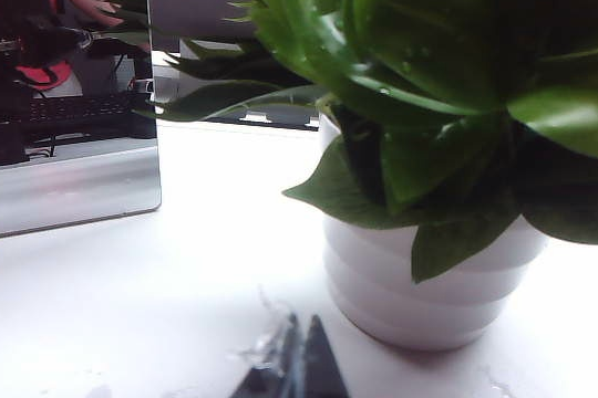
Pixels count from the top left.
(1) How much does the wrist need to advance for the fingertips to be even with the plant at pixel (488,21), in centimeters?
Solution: approximately 8.5 centimeters
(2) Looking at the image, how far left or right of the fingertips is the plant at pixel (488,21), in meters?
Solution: right 0.050 meters
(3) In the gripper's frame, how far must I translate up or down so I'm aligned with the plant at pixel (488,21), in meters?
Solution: up 0.036 meters
